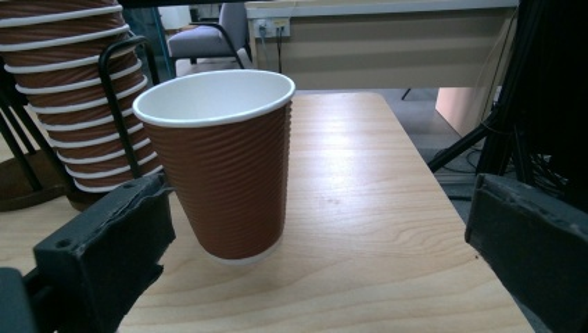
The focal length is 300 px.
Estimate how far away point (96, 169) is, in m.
0.240
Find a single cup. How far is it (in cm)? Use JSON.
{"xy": [221, 167], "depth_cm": 14.8}
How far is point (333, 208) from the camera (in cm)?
24.6
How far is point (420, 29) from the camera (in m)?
1.393
